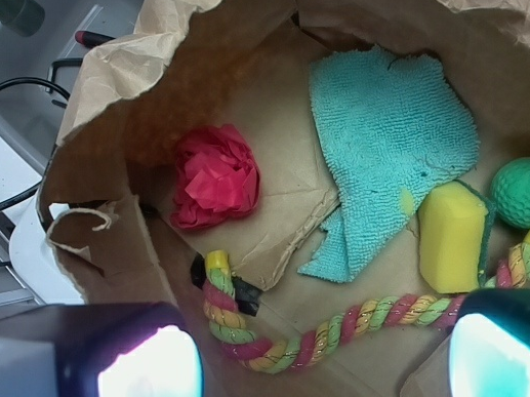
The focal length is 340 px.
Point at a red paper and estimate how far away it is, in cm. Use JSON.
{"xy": [215, 177], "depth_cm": 16.8}
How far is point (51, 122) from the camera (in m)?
0.329
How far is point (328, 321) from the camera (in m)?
0.202
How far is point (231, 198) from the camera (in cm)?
17.2
